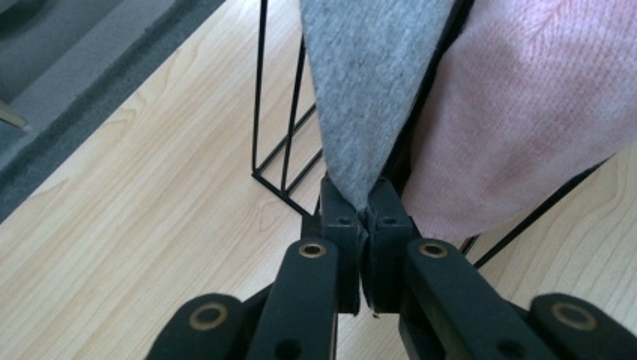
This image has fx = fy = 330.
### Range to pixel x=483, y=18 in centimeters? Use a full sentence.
In camera coordinates, pixel x=483, y=18 has a depth of 9.0 centimetres.

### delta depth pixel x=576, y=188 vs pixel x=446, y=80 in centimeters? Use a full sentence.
Relative to pixel x=446, y=80, pixel x=576, y=188 is further back by 11.7 centimetres.

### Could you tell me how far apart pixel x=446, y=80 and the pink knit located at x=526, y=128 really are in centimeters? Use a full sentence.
Measured point to point, pixel x=446, y=80 and the pink knit located at x=526, y=128 are 2.8 centimetres apart.

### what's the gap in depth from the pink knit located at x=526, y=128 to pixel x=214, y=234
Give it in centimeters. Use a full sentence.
Taking the pink knit located at x=526, y=128 as the reference, pixel x=214, y=234 is farther away by 15.3 centimetres.

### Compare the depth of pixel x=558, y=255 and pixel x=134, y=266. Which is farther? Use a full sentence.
Ranking pixel x=558, y=255 and pixel x=134, y=266 by depth, the farther comes out as pixel x=134, y=266.

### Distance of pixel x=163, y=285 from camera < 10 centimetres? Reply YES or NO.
NO.

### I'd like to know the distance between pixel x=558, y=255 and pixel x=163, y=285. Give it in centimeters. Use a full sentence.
Measured in 3D, the distance from pixel x=558, y=255 to pixel x=163, y=285 is 27.2 centimetres.

